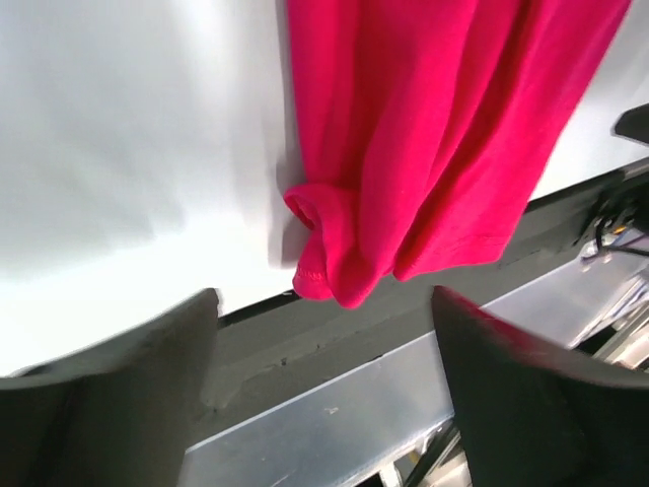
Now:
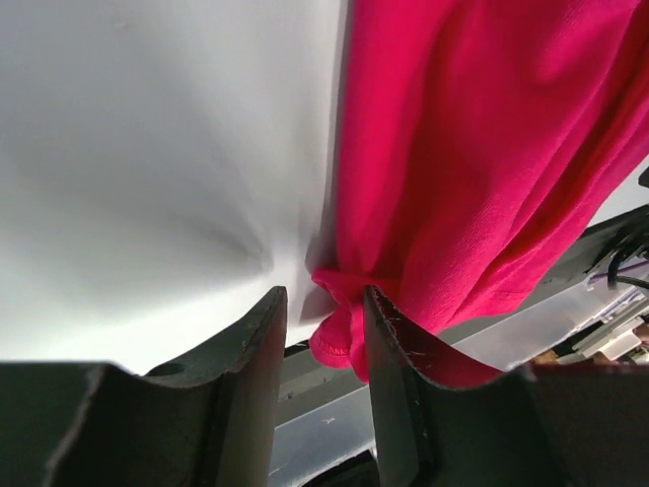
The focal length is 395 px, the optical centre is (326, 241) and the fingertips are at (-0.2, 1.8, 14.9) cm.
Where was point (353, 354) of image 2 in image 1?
[330, 275]
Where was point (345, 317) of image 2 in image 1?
[318, 235]
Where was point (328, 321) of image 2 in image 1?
[305, 248]
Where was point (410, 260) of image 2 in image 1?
[365, 164]
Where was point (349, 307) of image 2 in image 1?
[319, 218]
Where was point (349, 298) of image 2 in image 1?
[318, 209]
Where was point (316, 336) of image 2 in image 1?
[297, 268]
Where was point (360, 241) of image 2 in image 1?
[322, 146]
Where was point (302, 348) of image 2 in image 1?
[290, 298]
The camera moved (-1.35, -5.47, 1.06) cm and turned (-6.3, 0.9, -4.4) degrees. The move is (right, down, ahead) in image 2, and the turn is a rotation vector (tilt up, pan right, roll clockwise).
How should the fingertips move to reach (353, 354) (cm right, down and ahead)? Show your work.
In image 1: (330, 275)
Lens distortion: small
Corrected for the turn = (330, 275) rotated by (6.3, -0.9, 4.4) degrees = (323, 231)
Shift in y = 231 − 354 = -123 px
Pixels from centre = 231 − 241 = -10 px
Depth = (focal length × move down − pixels from centre × move ahead) / shift = (395 × (-5.47) − (-10) × 1.06) / (-123) = (-2160.65 − (-10.6)) / (-123) = -2150.05 / (-123) = 17.5 cm
Right of the camera = (x − centre x) × depth / focal length = (353 − 326) × 17.5 / 395 = 1.2 cm
Down from the camera = (y − centre y) × depth / focal length = (354 − 241) × 17.5 / 395 = 5.0 cm
Offset = (right, down, depth) − fingertips = (1.2, 5.0, 17.5) − (-0.2, 1.8, 14.9) = (1.4, 3.2, 2.6) cm
Between the fingers? no
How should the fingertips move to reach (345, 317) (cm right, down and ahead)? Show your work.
In image 1: (318, 235)
Lens distortion: small
Corrected for the turn = (318, 235) rotated by (6.3, -0.9, 4.4) degrees = (314, 190)
Shift in y = 190 − 317 = -127 px
Pixels from centre = 190 − 241 = -51 px
Depth = (focal length × move down − pixels from centre × move ahead) / shift = (395 × (-5.47) − (-51) × 1.06) / (-127) = (-2160.65 − (-54.06)) / (-127) = -2106.59 / (-127) = 16.6 cm
Right of the camera = (x − centre x) × depth / focal length = (345 − 326) × 16.6 / 395 = 0.8 cm
Down from the camera = (y − centre y) × depth / focal length = (317 − 241) × 16.6 / 395 = 3.2 cm
Offset = (right, down, depth) − fingertips = (0.8, 3.2, 16.6) − (-0.2, 1.8, 14.9) = (1.0, 1.4, 1.7) cm
Between the fingers? no
